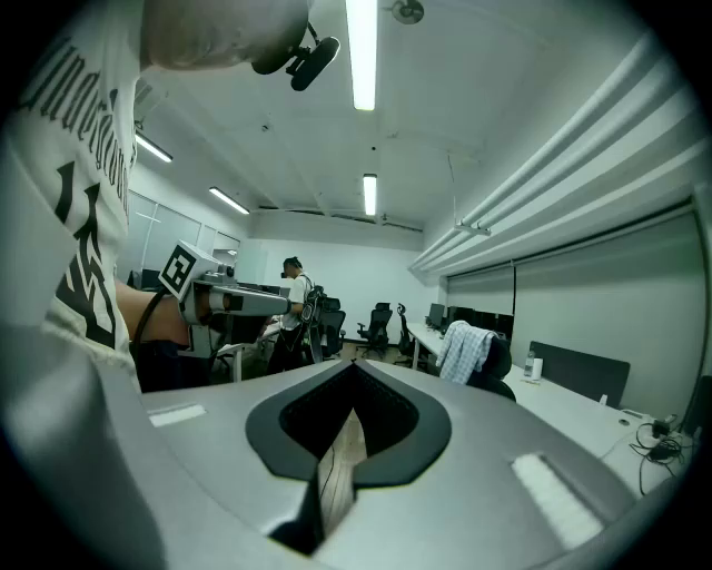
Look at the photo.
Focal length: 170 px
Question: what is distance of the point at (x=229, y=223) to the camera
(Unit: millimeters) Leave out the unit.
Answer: 3924

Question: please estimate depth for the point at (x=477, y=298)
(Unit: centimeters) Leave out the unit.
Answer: 224.0

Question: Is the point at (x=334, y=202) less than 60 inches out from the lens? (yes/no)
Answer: no

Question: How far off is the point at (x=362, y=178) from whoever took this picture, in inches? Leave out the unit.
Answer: 117.0

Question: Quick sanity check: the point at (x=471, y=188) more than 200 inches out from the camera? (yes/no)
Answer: no

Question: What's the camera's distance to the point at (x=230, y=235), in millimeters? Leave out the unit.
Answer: 4038

